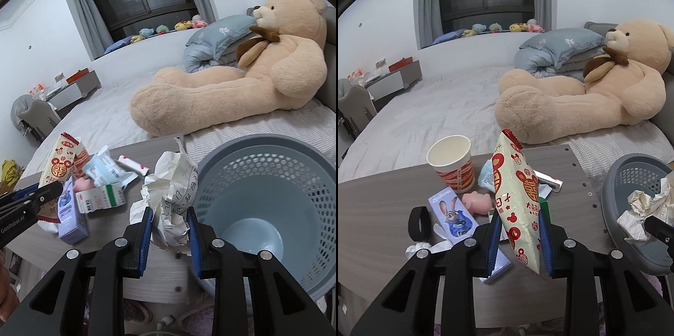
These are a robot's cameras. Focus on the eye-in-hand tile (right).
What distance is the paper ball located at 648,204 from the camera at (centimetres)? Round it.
It's about 12 centimetres away.
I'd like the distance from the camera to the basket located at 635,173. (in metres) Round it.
About 0.29 metres.
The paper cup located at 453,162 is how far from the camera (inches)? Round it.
8 inches.
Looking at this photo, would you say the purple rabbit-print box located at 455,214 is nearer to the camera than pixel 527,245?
No
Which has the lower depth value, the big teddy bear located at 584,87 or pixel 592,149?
Going with pixel 592,149.
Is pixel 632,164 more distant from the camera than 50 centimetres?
No
